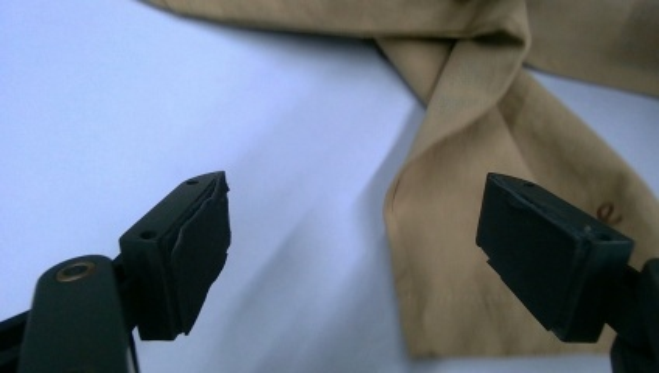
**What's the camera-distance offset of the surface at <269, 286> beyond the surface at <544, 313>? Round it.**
The additional distance from the camera to the surface at <269, 286>, beyond the surface at <544, 313>, is 5 centimetres.

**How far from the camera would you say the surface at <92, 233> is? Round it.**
The surface at <92, 233> is at a depth of 13 centimetres.

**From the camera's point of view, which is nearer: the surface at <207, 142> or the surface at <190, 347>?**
Depth-wise, of the surface at <207, 142> and the surface at <190, 347>, the nearer is the surface at <190, 347>.

